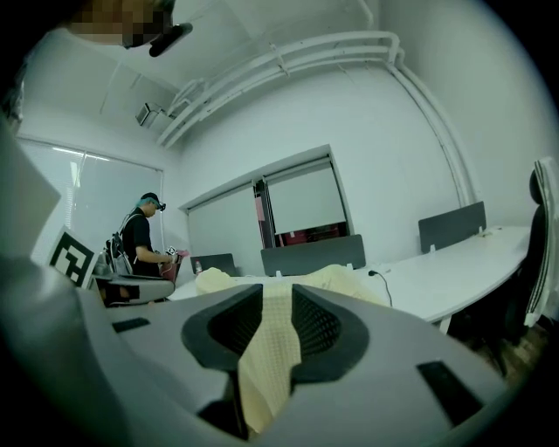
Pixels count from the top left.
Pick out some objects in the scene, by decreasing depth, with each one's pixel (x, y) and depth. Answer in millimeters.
- gray desk divider: [224, 263], 1257 mm
- gray desk divider: [300, 258], 969 mm

